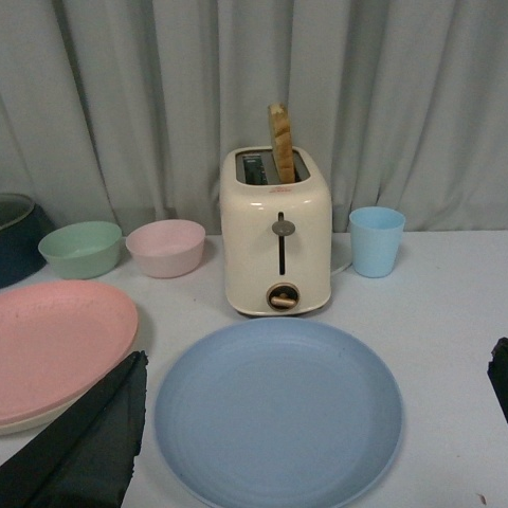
How much should the hand move up or down, in its own frame, to line up with the blue plate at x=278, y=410, in cm? Tell me briefly.
Answer: Target offset 25.2 centimeters down.
Does the TCP fall short of the blue plate after 30 centimeters along its heading? Return a boolean.
Answer: false
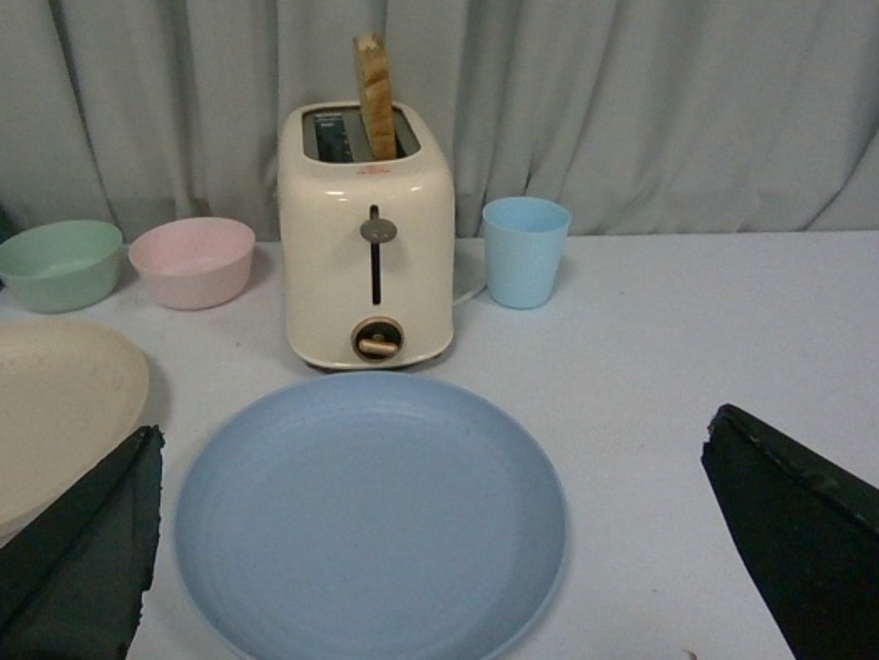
How much should the hand move up or down, in its own frame, to line up with the blue plate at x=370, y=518, in cm? Tell me briefly.
Answer: Target offset 25.1 centimeters down.
Does the TCP fall short of the blue plate after 30 centimeters along its heading? Return a boolean.
Answer: false
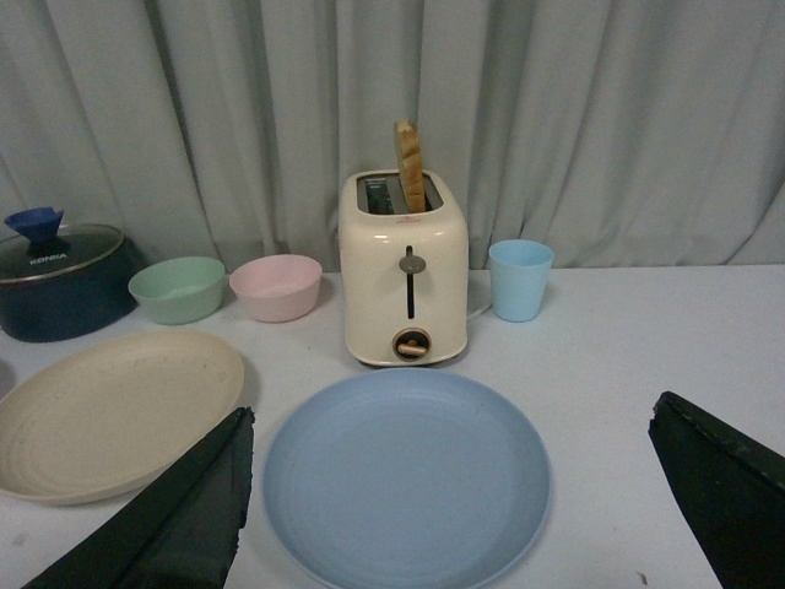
How much should the hand move up or down, in its own frame, to line up with the blue plate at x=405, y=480, in cm? Tell me briefly.
Answer: Target offset 25.1 centimeters down.
Does the TCP fall short of the blue plate after 10 centimeters along its heading? Return a boolean.
Answer: true
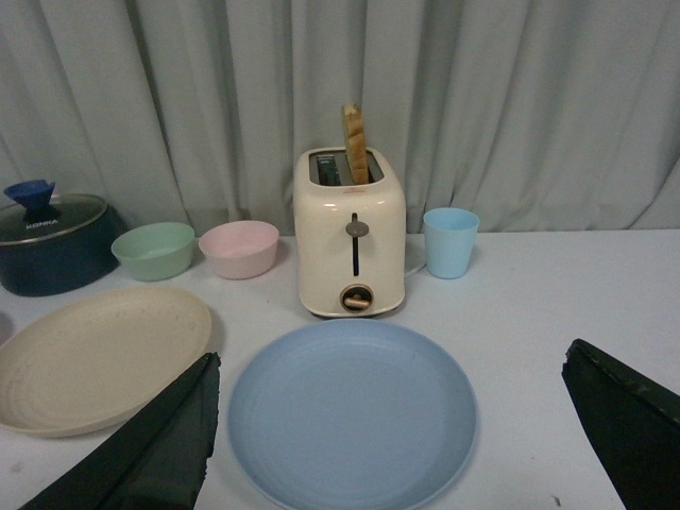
How much should the hand move up or down, in its own frame, to line up with the blue plate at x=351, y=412, in cm? Tell me briefly.
Answer: Target offset 25.2 centimeters down.
Does the TCP fall short of the blue plate after 43 centimeters along its heading? Return a boolean.
Answer: false
